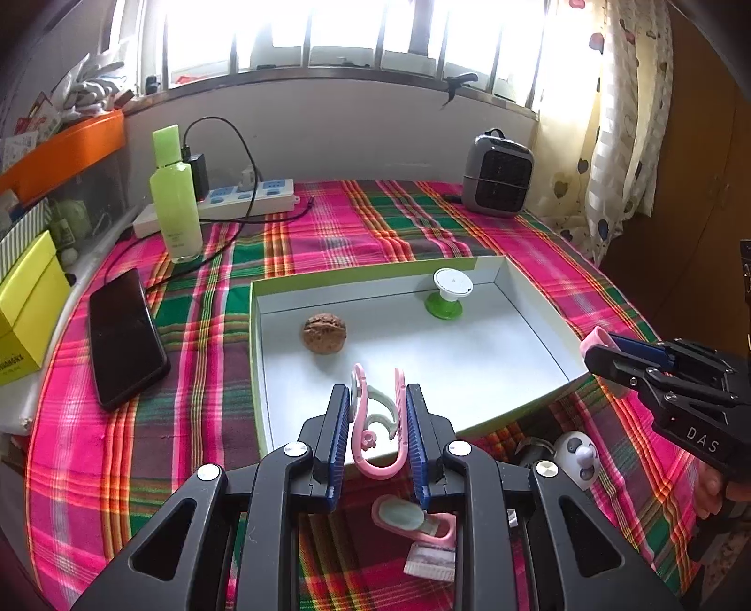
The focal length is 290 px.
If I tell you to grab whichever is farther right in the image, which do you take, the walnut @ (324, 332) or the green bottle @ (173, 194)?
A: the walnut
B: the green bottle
A

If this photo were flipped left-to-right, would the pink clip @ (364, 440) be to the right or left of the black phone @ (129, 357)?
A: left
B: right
A

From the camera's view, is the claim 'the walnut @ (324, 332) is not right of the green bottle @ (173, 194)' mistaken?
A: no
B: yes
B

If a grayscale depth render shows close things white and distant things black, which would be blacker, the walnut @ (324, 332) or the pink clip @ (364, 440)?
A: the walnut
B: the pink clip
A

